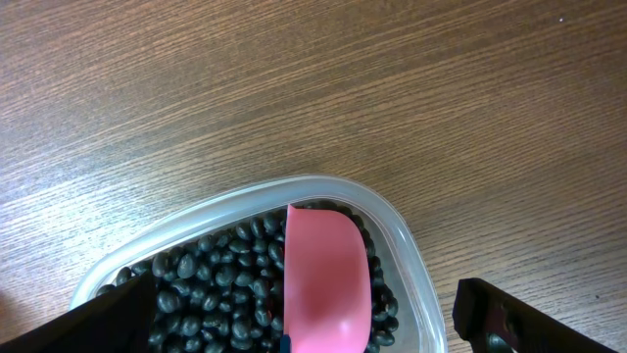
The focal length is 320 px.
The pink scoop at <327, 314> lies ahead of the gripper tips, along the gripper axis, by 2.1 centimetres.
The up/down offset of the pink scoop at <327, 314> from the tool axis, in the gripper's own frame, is 3.2 centimetres down.
